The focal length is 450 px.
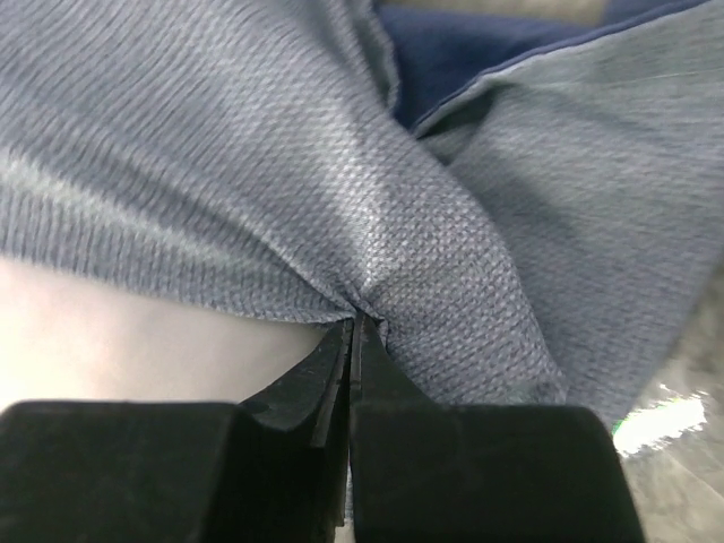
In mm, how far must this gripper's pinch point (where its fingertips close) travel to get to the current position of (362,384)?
62

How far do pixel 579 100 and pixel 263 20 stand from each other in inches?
3.71

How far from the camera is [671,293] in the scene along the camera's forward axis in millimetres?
125

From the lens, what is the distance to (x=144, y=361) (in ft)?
0.48

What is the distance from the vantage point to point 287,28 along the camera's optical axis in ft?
0.41

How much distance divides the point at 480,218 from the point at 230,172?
0.07 meters

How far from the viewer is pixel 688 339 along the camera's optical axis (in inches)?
5.20

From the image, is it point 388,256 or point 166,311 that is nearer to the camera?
point 388,256

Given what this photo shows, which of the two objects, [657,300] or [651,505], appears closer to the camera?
[657,300]

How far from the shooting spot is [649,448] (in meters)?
0.14

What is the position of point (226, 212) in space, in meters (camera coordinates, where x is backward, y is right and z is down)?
(-0.124, -0.040, -0.016)

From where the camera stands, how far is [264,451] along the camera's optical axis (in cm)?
4.3

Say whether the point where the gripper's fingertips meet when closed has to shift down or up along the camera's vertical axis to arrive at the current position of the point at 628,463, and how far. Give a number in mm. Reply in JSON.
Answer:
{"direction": "down", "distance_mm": 48}

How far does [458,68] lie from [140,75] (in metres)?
0.10

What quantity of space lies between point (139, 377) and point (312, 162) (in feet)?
0.30

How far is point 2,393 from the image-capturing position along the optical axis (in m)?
0.15

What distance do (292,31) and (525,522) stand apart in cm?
13.2

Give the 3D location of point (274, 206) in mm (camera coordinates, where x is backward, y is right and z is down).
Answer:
(-126, -27, -18)

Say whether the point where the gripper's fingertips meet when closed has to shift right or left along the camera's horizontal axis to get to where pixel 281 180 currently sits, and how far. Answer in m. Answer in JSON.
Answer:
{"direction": "left", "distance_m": 0.020}

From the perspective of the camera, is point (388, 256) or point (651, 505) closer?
point (388, 256)

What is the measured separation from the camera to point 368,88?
0.13 meters

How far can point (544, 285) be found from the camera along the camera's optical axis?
0.431 ft

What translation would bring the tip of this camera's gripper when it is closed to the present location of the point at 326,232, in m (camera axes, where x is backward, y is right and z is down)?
(0.024, -0.007, -0.029)

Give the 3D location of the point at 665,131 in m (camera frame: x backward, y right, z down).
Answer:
(-0.121, 0.081, -0.038)

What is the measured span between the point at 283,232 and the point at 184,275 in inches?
1.28
